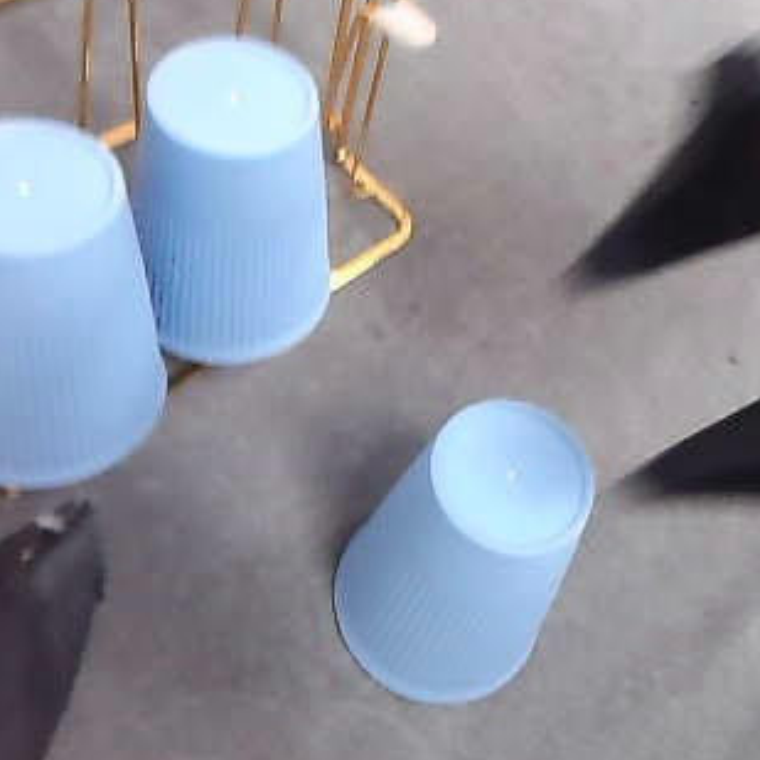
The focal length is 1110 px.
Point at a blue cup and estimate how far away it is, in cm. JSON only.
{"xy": [453, 566], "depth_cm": 36.2}
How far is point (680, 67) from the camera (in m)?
0.707
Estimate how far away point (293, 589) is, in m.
0.436
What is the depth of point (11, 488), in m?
0.427
